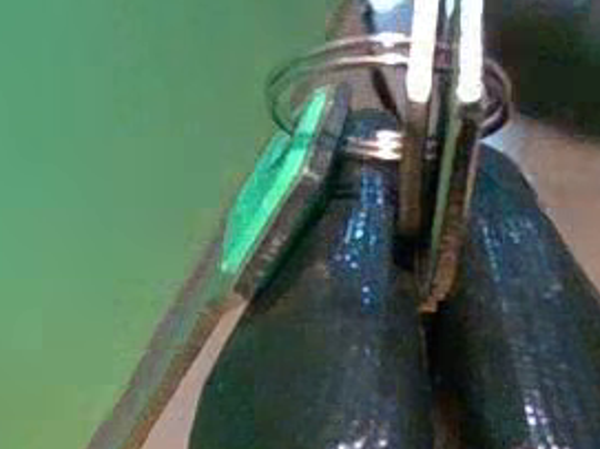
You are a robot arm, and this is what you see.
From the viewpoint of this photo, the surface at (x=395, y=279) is 3 in away.
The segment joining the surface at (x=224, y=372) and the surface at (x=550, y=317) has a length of 1 in.
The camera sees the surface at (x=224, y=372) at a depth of 3 in.
